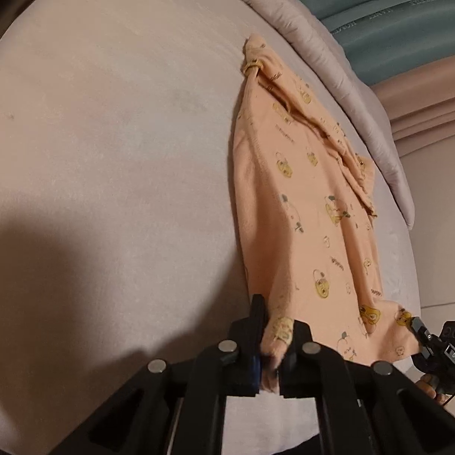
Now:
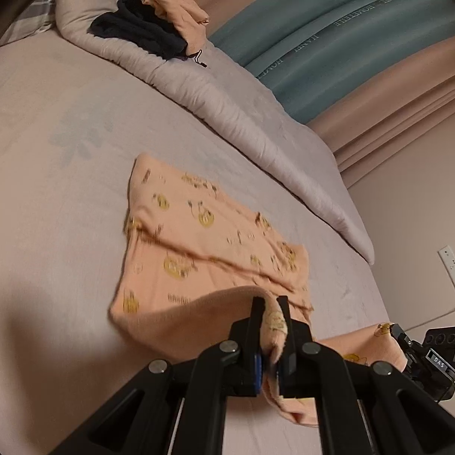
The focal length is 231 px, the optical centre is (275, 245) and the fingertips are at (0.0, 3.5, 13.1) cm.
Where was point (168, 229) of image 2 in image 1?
[284, 81]
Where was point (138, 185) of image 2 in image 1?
[257, 47]
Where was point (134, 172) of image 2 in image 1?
[250, 41]
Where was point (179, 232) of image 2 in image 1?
[289, 90]
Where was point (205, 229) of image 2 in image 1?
[305, 103]
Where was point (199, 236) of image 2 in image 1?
[302, 103]
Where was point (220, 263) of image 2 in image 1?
[315, 132]
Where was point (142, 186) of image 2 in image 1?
[260, 49]
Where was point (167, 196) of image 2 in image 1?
[280, 64]
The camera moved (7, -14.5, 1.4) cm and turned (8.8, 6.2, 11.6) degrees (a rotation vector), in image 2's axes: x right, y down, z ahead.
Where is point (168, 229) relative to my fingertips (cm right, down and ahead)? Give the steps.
Match in image 1: (284, 81)
Lens distortion: too large to triangulate
Depth by eye ≈ 24.7 cm
Right of the camera ≈ -12.4 cm
Down from the camera ≈ -1.8 cm
From the fingertips = (right, down, depth) - fingertips = (-12.4, -1.8, 24.7) - (0.0, 3.5, 13.1) = (-12.4, -5.3, 11.6) cm
Between the fingers? no
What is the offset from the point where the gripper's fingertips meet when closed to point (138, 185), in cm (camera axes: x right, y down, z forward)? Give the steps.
Match in image 1: (257, 47)
Lens distortion: too large to triangulate
Depth by eye ≈ 24.4 cm
Right of the camera ≈ -17.1 cm
Down from the camera ≈ -7.4 cm
From the fingertips = (right, down, depth) - fingertips = (-17.1, -7.4, 24.4) - (0.0, 3.5, 13.1) = (-17.1, -10.9, 11.3) cm
Between the fingers? no
